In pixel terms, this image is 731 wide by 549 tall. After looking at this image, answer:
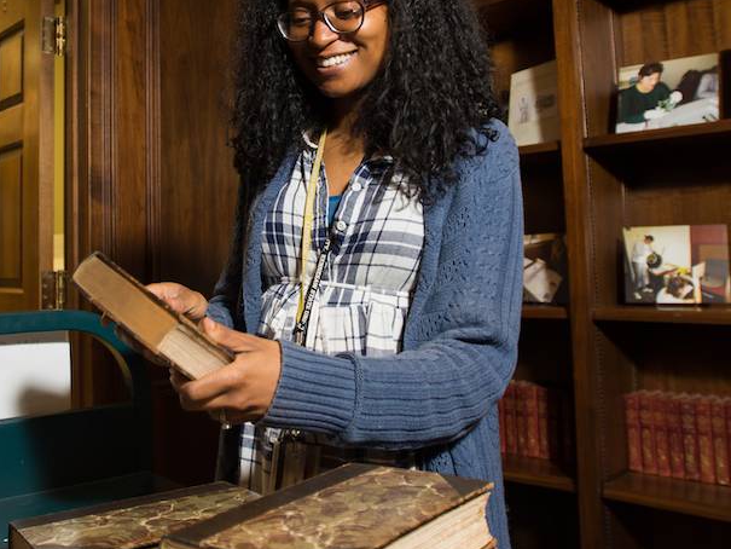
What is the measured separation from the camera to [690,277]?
2131 millimetres

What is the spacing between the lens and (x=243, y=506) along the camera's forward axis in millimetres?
578

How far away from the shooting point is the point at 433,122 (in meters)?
1.06

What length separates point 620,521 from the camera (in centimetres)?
217

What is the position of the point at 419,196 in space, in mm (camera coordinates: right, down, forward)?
(75, -106, 1037)

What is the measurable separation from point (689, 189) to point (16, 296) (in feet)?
7.71

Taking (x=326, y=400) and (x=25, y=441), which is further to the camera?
(x=25, y=441)

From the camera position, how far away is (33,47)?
9.09ft

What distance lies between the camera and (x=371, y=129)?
44.5 inches

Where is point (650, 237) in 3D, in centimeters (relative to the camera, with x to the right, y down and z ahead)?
(83, -11, 216)

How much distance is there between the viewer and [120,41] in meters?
2.56

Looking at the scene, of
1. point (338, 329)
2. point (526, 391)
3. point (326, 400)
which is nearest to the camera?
point (326, 400)

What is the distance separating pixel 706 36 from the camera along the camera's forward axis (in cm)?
223

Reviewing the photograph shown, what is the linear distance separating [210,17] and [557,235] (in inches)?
58.4

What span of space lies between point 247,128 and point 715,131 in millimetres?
1283

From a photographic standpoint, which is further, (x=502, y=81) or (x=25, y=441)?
(x=502, y=81)

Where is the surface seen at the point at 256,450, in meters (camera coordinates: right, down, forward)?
(-0.15, 0.25, 1.09)

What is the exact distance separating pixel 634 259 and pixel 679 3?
81 cm

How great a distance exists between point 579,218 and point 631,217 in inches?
13.3

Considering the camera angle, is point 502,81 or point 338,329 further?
point 502,81

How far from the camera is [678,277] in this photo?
2.14 metres

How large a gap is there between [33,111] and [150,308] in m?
2.33

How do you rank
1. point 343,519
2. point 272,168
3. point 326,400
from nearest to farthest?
point 343,519
point 326,400
point 272,168
